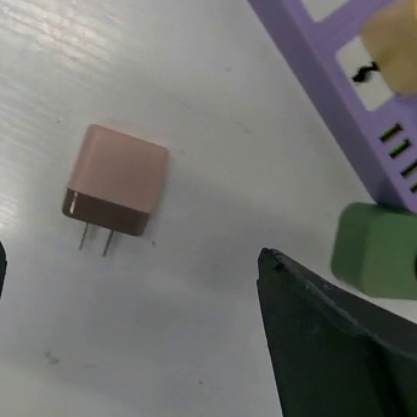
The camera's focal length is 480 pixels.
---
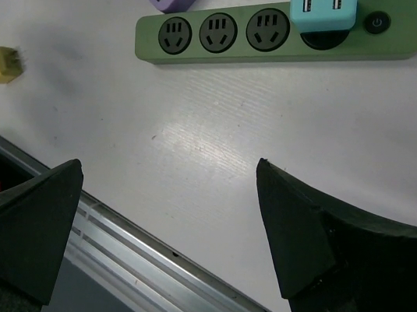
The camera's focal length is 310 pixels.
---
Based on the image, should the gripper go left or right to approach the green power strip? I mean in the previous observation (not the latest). right
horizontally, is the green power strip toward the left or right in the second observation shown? right
